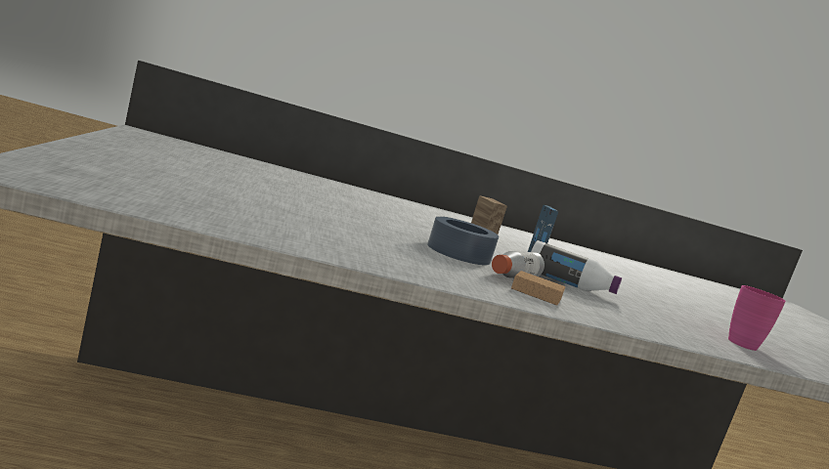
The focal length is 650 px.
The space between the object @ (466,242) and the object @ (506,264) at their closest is 3.1 cm.
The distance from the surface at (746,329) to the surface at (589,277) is 25.3 cm.
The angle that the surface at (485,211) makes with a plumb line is 1 degree.
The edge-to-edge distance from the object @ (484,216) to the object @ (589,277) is 15.7 cm.
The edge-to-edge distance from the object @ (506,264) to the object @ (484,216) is 21.3 cm.
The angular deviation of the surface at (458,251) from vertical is 0 degrees.
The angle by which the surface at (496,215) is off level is 89 degrees.
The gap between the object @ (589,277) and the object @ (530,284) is 11.3 cm.
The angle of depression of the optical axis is 11 degrees.
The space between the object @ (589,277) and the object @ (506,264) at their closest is 2.6 cm.
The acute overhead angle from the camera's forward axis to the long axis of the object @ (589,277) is 69 degrees.
